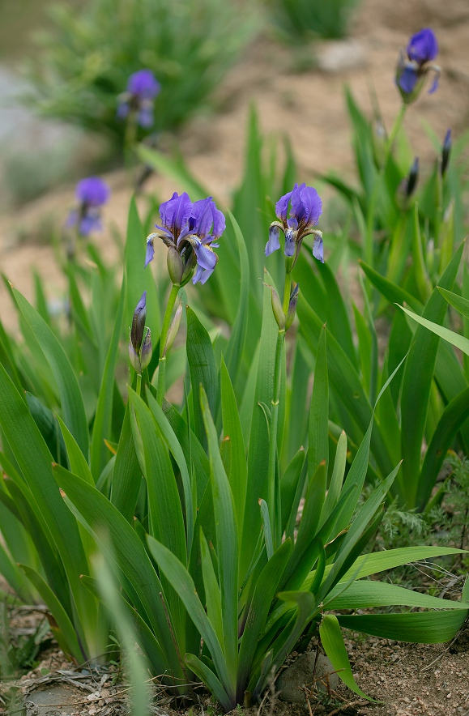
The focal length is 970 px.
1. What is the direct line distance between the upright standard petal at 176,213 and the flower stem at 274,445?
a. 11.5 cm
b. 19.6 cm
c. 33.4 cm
b
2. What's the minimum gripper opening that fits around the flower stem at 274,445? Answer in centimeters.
0.5 cm
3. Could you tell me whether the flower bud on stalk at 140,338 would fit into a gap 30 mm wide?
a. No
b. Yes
b
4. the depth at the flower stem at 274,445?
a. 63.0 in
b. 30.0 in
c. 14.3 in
b
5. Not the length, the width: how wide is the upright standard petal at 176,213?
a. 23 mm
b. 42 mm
a
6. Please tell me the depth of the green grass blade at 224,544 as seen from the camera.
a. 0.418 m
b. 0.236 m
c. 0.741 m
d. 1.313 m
c
